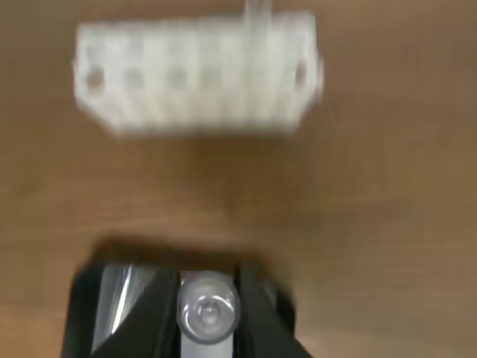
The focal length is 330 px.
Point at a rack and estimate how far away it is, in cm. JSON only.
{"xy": [199, 74], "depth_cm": 23.9}
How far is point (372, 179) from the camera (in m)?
0.304
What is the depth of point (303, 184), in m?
0.309
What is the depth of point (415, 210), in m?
0.297
